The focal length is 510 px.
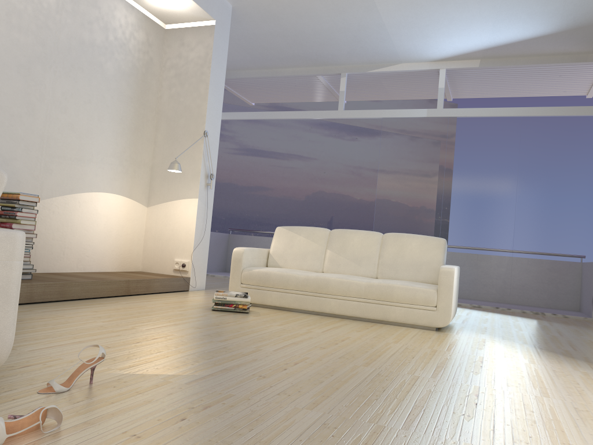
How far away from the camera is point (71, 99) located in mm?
5085

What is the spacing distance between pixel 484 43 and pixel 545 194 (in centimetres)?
223

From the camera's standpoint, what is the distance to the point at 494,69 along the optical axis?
7590 millimetres

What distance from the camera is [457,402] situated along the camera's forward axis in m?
2.22

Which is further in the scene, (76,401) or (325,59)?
(325,59)

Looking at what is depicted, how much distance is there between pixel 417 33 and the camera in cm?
682

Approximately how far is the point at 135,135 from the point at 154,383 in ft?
14.5

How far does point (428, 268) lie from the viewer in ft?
16.5

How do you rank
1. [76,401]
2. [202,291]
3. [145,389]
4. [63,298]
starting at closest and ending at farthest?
[76,401], [145,389], [63,298], [202,291]

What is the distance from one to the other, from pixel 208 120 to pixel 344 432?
496 centimetres

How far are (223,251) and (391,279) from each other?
527 cm

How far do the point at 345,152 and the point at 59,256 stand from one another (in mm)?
9563

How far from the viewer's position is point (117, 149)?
5.73 m

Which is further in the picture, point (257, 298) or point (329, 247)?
point (329, 247)

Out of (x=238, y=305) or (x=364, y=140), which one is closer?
(x=238, y=305)

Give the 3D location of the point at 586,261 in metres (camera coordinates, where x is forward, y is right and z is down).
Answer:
(6.83, 3.86, 0.52)

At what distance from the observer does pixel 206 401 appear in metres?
1.93

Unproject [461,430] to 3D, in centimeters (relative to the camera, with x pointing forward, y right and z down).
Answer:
(187, 60, 75)

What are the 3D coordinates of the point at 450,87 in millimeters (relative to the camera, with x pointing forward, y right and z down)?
(8535, 2555, -2247)

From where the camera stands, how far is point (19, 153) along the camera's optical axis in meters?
4.57

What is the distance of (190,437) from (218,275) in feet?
23.8

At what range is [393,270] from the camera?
16.8ft

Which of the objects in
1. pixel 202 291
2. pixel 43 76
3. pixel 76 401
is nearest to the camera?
pixel 76 401
